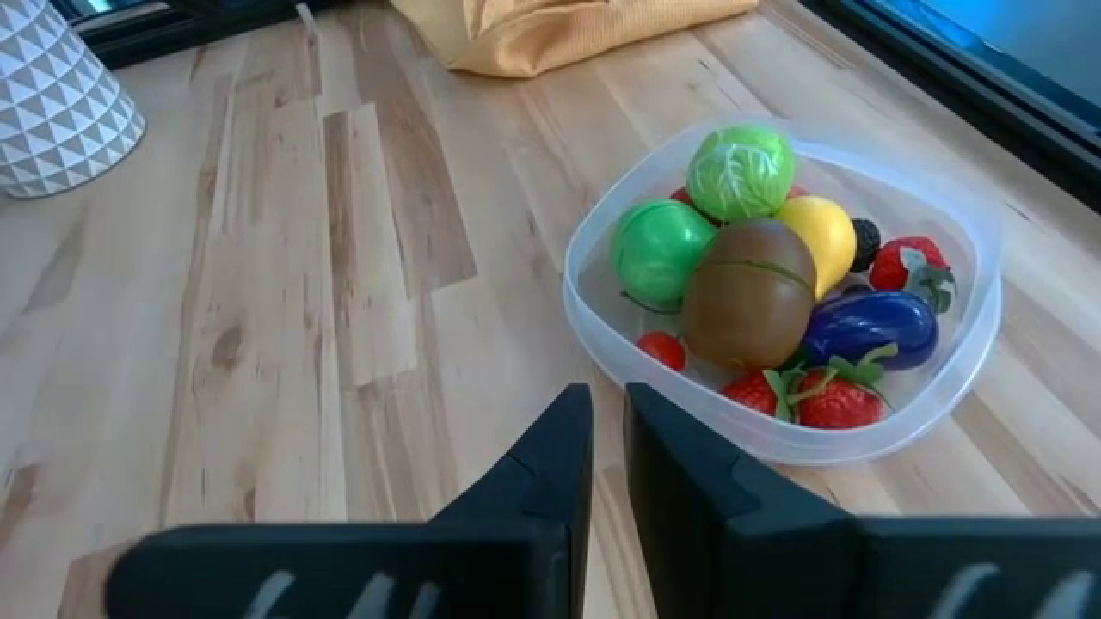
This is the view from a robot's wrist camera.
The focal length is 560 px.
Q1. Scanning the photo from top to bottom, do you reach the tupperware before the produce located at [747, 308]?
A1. yes

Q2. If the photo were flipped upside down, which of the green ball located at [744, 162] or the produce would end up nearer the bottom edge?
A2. the green ball

